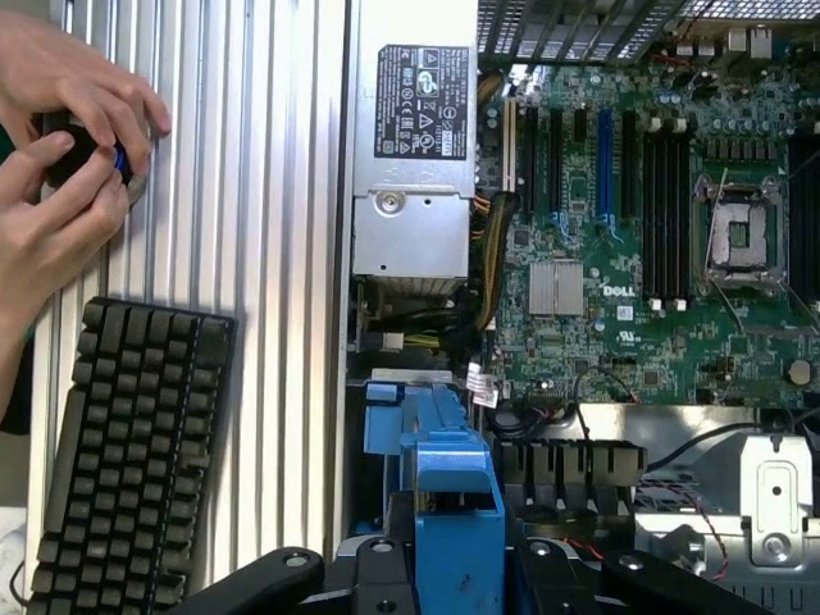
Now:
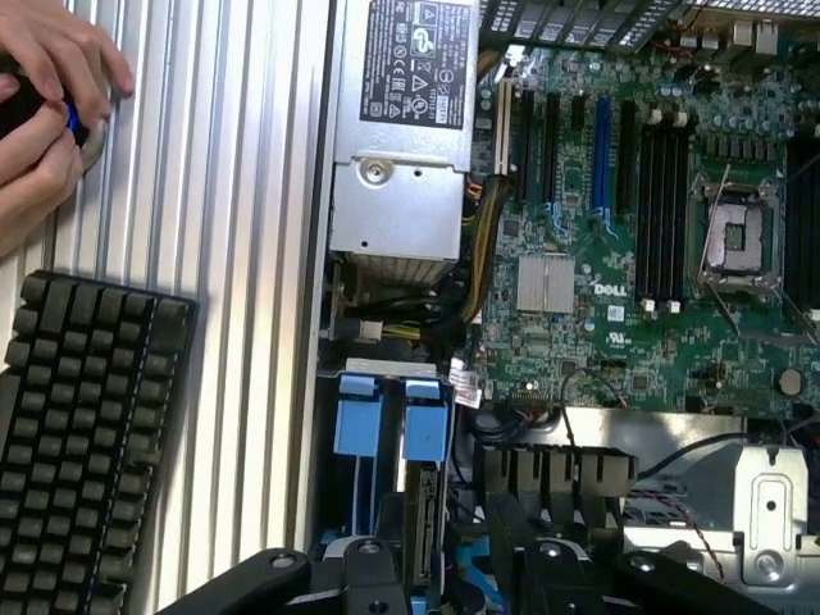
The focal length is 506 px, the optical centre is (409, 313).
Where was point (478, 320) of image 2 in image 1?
[492, 327]
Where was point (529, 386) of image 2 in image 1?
[545, 385]
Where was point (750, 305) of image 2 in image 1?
[757, 300]
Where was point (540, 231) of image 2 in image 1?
[548, 239]
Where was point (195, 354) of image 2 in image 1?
[236, 366]
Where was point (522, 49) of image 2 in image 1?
[524, 68]
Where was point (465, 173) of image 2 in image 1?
[470, 198]
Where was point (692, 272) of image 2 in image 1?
[698, 270]
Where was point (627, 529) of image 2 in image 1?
[638, 516]
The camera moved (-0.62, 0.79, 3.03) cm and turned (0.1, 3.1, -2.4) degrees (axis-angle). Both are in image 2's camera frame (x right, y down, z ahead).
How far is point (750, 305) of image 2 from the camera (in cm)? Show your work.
Match in image 1: (757, 300)
Lens distortion: small
With the camera's turn undone = (757, 300) rotated by (-0.1, -3.1, 2.4) degrees = (718, 315)
Parallax in x = 718 - 750 = -32 px
Pixels from centre = 718 - 409 = 309 px
Depth = (focal length * move right - pixels from centre * move ahead) / parallax = (506 * (-0.62) - 309 * 3.03) / (-32) = (-313.72 - 936.27) / (-32) = -1249.99 / (-32) = 39.1 cm
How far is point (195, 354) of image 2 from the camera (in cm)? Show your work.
Match in image 1: (236, 366)
Lens distortion: small
With the camera's turn undone = (236, 366) rotated by (-0.1, -3.1, 2.4) degrees = (203, 360)
Parallax in x = 203 - 195 = 8 px, too small to triangulate
Depth by eye ≈ 39.4 cm
